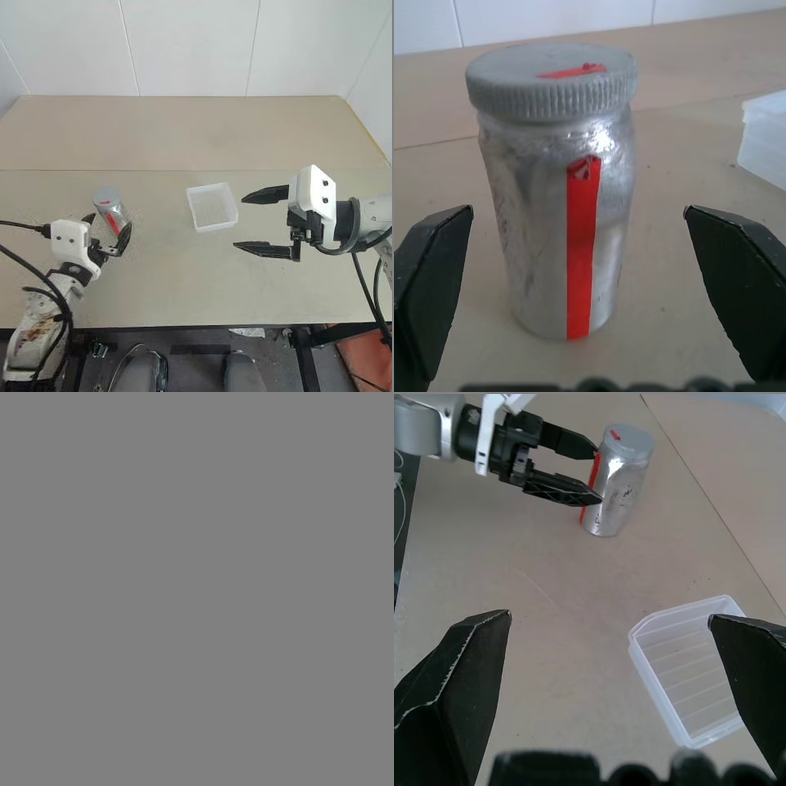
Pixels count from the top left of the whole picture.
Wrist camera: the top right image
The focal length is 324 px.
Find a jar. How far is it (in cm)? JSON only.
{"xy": [557, 205], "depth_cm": 10.0}
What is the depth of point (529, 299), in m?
0.134
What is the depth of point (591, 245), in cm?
11.3
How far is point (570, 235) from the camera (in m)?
0.107
